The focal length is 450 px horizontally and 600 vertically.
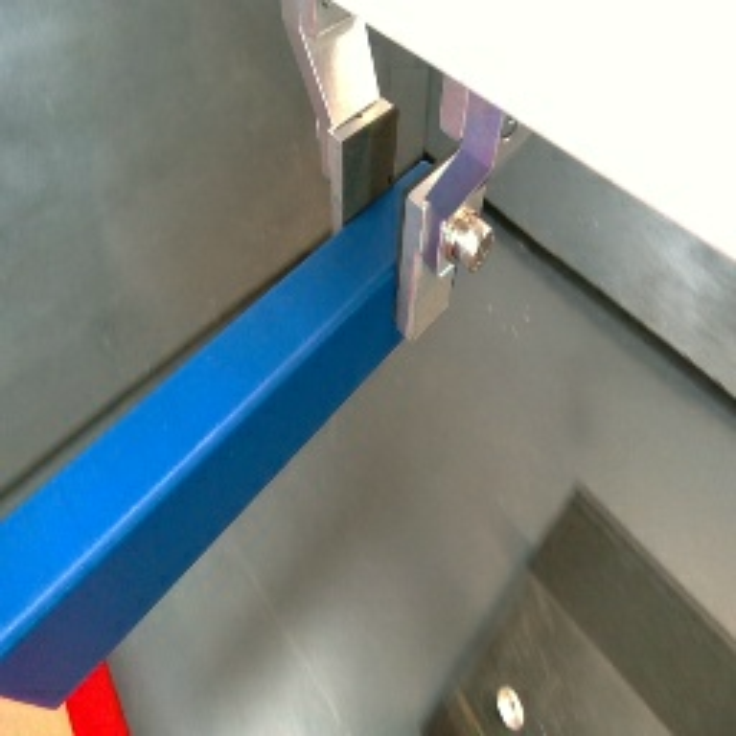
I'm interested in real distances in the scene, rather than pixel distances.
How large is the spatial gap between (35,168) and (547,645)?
0.315 m

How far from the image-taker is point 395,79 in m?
0.345

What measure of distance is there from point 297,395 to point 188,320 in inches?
7.02

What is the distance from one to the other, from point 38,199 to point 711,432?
39.1 centimetres

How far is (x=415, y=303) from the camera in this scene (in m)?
0.136

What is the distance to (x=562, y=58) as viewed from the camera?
0.215 ft

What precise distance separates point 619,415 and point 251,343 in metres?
0.233

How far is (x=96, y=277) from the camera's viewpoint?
0.837ft

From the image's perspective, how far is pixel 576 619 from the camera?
20.9 centimetres

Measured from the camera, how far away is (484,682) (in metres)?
0.198

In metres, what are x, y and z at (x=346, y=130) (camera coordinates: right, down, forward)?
(-0.004, -0.055, 0.136)

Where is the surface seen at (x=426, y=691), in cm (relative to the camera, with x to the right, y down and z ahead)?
(3.1, 11.0, 20.4)

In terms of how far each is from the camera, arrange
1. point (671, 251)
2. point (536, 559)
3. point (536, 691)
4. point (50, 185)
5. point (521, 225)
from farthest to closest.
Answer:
point (521, 225) → point (671, 251) → point (50, 185) → point (536, 559) → point (536, 691)

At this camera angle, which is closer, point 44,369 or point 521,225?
point 44,369

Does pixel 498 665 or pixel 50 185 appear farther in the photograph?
pixel 50 185

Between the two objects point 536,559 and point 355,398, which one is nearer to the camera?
point 536,559

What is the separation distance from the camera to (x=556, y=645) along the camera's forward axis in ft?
0.673

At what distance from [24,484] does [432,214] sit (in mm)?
256

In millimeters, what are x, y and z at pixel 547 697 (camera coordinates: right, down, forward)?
(83, 108, 196)

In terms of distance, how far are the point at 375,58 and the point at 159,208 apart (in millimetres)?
179

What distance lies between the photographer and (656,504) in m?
0.242

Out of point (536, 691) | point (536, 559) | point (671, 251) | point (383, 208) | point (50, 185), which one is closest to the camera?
point (383, 208)

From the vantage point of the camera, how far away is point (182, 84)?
27.0cm
